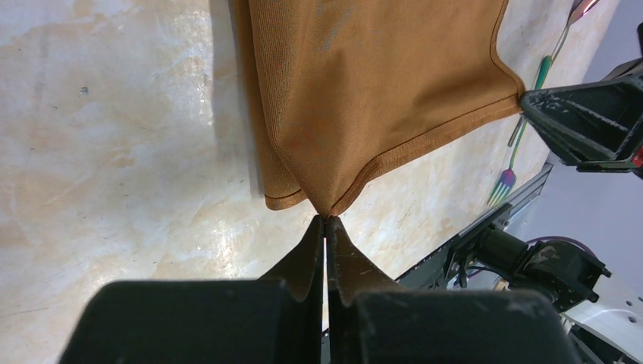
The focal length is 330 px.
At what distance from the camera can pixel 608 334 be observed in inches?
15.61

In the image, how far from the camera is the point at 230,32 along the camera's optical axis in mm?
134

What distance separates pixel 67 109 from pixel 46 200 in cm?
3.4

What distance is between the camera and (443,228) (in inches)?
16.31

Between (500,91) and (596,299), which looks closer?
(500,91)

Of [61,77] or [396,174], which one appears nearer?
[61,77]

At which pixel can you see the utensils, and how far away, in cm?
(503, 184), 48.7 cm

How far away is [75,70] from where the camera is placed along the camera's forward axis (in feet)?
0.348

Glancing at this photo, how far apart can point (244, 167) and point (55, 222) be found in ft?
0.259

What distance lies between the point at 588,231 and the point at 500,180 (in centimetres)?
37.7

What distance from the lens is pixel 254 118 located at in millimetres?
159

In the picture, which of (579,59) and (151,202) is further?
(579,59)

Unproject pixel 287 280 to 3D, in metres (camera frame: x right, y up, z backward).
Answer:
(-0.009, -0.023, -0.077)

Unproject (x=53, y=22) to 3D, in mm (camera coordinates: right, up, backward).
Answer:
(-83, 48, -98)

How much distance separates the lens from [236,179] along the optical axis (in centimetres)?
16.8

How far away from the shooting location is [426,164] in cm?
30.5

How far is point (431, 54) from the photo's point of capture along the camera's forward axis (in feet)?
0.748

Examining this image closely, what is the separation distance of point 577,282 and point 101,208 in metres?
0.508
